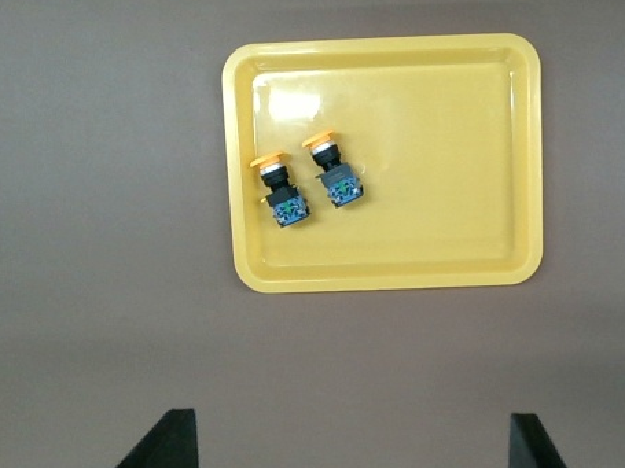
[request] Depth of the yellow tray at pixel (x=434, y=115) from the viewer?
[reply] Around 0.586 metres
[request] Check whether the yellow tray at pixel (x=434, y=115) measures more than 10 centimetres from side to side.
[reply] Yes
